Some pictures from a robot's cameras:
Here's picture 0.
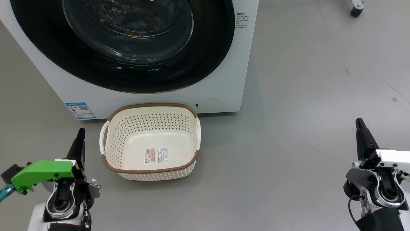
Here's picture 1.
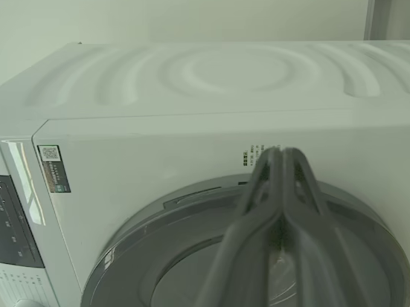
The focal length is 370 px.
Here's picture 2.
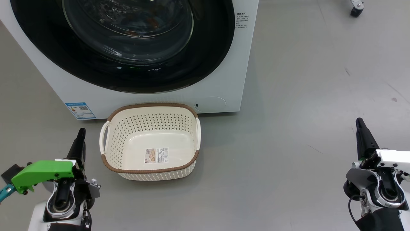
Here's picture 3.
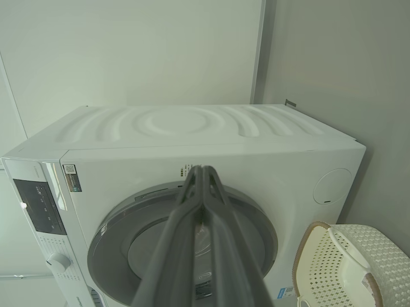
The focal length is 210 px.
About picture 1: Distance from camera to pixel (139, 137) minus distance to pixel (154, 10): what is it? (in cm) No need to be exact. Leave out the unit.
-62
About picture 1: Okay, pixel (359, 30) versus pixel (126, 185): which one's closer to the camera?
pixel (126, 185)
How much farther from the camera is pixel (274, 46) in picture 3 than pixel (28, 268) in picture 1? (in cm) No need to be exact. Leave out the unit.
40
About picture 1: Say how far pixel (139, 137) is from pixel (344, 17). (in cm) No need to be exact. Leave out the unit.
84
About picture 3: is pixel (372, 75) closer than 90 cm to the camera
Yep
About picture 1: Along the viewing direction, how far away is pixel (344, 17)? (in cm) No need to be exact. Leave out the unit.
100
